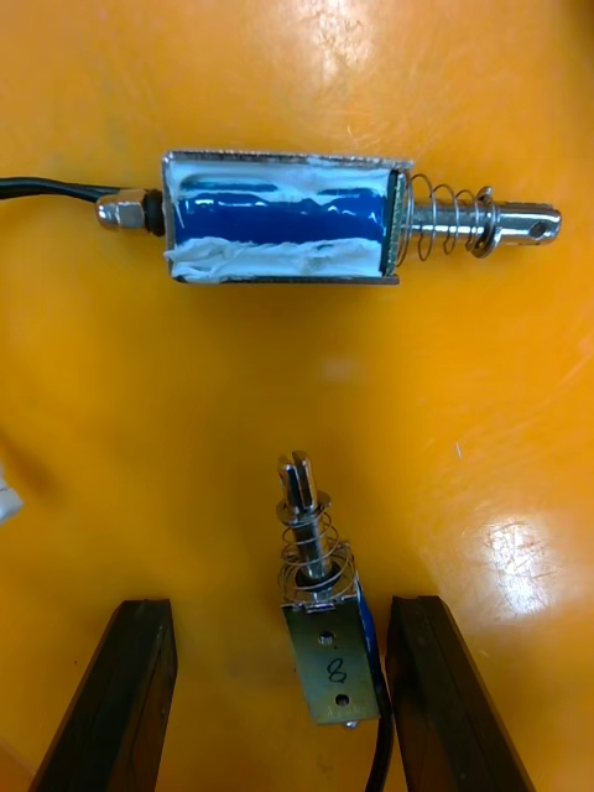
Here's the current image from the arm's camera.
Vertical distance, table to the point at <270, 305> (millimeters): 0
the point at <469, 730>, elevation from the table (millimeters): 32
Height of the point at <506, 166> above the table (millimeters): 0
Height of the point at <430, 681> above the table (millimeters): 23
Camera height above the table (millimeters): 78
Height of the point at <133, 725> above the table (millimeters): 27
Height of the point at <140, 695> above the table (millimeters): 23
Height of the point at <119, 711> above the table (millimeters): 26
